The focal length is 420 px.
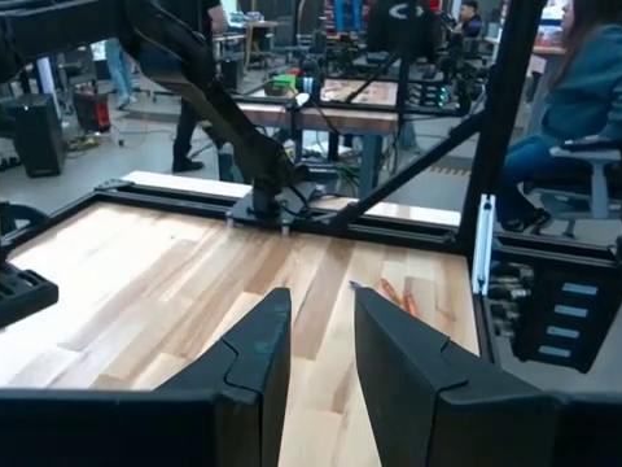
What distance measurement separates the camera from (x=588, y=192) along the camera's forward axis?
2031 mm

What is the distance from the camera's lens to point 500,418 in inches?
1.93

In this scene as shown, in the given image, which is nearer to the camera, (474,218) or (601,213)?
(474,218)

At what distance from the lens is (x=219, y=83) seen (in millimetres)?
537

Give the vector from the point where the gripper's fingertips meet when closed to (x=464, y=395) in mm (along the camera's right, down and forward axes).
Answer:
(17, 2, -51)

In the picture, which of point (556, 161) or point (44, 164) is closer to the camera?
point (556, 161)

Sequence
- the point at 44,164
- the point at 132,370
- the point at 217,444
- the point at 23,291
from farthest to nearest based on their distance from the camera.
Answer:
the point at 44,164, the point at 132,370, the point at 23,291, the point at 217,444

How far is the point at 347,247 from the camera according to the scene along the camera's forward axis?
0.730 metres

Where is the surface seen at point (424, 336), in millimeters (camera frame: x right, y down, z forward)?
(21, 19, 78)

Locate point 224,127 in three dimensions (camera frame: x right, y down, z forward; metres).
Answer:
(-0.126, -0.153, 0.603)

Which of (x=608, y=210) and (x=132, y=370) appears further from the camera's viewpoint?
(x=608, y=210)

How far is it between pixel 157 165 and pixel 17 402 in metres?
4.008

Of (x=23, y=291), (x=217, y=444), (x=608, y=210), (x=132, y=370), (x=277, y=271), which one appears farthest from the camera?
(x=608, y=210)

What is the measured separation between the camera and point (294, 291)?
60.7 cm

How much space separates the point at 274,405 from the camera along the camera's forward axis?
0.070 metres

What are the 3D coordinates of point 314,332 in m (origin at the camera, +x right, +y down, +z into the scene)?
(0.003, 0.125, 0.527)

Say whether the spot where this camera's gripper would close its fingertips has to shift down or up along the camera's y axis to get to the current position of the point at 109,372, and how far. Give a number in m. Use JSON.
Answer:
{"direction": "down", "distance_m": 0.134}

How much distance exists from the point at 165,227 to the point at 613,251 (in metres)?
0.766

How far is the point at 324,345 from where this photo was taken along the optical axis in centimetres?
50.6

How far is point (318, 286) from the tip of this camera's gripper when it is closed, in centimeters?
51.4

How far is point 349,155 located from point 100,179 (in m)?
2.057

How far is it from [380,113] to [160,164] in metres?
2.624

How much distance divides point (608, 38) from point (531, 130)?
46.6cm

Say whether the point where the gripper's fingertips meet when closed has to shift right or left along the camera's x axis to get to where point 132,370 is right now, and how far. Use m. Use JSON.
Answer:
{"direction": "left", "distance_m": 0.203}

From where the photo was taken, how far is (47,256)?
660 mm

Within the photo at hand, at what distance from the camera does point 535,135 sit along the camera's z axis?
2087mm

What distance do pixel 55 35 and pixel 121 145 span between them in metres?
4.328
